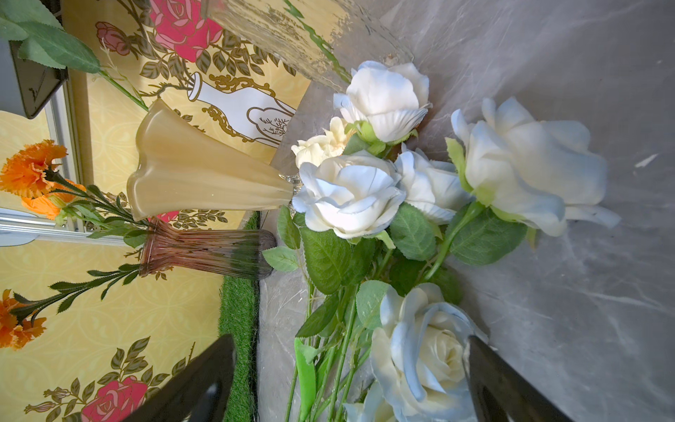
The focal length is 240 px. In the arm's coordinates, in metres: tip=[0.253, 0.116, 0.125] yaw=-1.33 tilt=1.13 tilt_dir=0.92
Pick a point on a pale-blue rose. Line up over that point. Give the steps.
Pale-blue rose: at (424, 350)
Spot straight below the gripper: (489, 326)
Gap right in the image ≈ -0.021 m
Gap up in the image ≈ -0.012 m
Image right, in the arm's axes = (cos(yaw), sin(yaw)) = (cos(-1.33), sin(-1.33)) = (0.238, -0.971)
Image up, in the arm's axes = (-sin(yaw), cos(yaw)) = (0.971, 0.238)
Move = gap right × image right + gap up × image up = -0.021 × (0.238, -0.971) + (-0.012) × (0.971, 0.238) = (-0.017, 0.018) m
Target = tip + move = (0.253, 0.116) + (-0.017, 0.018) = (0.236, 0.134) m
Distance to move = √((-0.017)² + 0.018²) = 0.025 m
Lined up to begin with (within 0.02 m)? 0.025 ≥ 0.02, so no
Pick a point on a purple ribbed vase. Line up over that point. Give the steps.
Purple ribbed vase: at (209, 252)
Spot straight below the gripper: (489, 326)
Gap right in the image ≈ -0.422 m
Gap up in the image ≈ 0.088 m
Image right, in the arm's axes = (cos(yaw), sin(yaw)) = (cos(-1.33), sin(-1.33)) = (0.238, -0.971)
Image up, in the arm's axes = (-sin(yaw), cos(yaw)) = (0.971, 0.238)
Move = gap right × image right + gap up × image up = -0.422 × (0.238, -0.971) + 0.088 × (0.971, 0.238) = (-0.015, 0.431) m
Target = tip + move = (0.253, 0.116) + (-0.015, 0.431) = (0.238, 0.547) m
Distance to move = √((-0.015)² + 0.431²) = 0.431 m
Lined up to begin with (within 0.02 m)? 0.431 ≥ 0.02, so no
